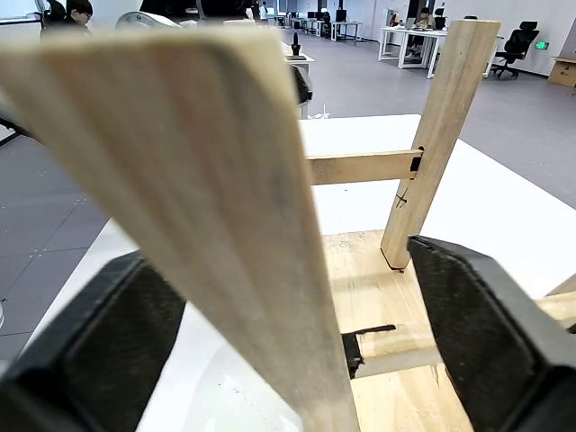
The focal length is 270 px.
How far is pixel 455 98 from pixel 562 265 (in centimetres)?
27.0

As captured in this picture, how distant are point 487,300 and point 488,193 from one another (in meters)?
0.503

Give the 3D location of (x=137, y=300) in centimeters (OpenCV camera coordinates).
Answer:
(-3.8, 1.7, 6.6)

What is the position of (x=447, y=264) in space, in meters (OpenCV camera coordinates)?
(0.040, 0.009, 0.073)

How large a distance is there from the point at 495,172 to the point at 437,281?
58.0 centimetres

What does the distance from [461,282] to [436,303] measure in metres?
0.014

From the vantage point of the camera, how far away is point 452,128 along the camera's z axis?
23.1 cm

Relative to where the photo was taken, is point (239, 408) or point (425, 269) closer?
point (425, 269)

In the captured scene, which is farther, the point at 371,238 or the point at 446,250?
the point at 371,238

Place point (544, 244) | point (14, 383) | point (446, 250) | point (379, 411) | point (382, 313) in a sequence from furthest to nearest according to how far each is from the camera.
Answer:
point (544, 244) → point (382, 313) → point (379, 411) → point (446, 250) → point (14, 383)

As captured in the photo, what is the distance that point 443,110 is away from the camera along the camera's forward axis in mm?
226

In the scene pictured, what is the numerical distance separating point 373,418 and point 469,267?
16.5 centimetres

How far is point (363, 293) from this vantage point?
292mm

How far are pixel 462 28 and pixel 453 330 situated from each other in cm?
23.1

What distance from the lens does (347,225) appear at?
1.295 feet

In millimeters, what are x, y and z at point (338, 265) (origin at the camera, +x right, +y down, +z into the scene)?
(52, 42, 327)

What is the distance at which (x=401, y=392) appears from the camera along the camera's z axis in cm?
19.4

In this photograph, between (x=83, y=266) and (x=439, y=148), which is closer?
(x=439, y=148)

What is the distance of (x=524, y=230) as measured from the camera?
0.385m

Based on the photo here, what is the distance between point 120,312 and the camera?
60mm

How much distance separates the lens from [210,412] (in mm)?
208

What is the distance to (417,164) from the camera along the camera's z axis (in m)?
0.254

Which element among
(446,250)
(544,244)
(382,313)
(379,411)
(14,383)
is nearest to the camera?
(14,383)
